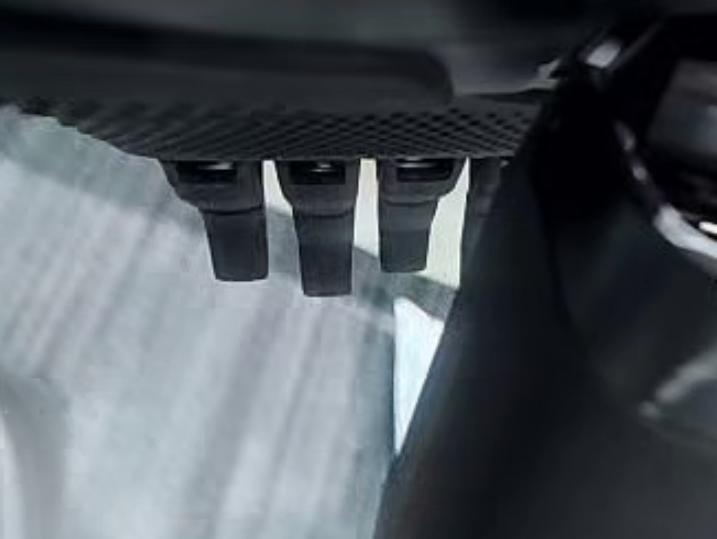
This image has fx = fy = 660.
I'd like the distance from the camera to the spot at pixel 23,243. Answer in inches. A rough figure will do. Answer in JSON. -> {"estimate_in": 22}
In this picture, how far from the camera is the spot at pixel 568,421 (inches)? A rough figure will do. Answer in JSON. -> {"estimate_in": 3}
Is the spot at pixel 108,56 less than 4 in out from the lens? Answer in JSON. -> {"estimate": true}
Depth to the spot at pixel 590,485, please. Answer in inches. A rough figure will do. Answer in JSON. -> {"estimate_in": 3}
Is it more than 2 in from the camera to the spot at pixel 150,93? Answer in JSON. -> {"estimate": true}
I'd like to know the distance between the spot at pixel 568,421 and the spot at pixel 23,243. Answer in inches. A rough figure will do. Answer in JSON. -> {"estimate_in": 23}
